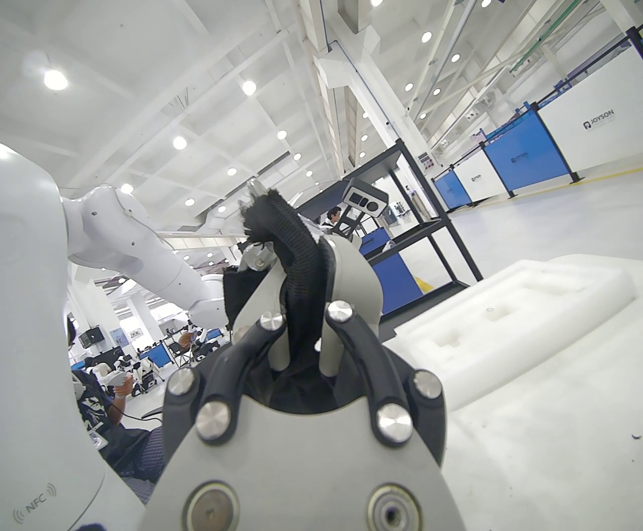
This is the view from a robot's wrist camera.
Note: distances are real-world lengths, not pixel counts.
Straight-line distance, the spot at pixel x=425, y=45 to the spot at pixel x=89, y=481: 649.7 cm.
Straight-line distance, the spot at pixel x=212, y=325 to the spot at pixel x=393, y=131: 466.2 cm.
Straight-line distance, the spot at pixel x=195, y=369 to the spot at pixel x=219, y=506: 4.0 cm.
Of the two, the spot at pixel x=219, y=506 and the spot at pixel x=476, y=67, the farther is the spot at pixel x=476, y=67.
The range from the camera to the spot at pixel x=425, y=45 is 430.3 cm.
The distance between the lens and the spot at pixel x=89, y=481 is 22.8 cm.
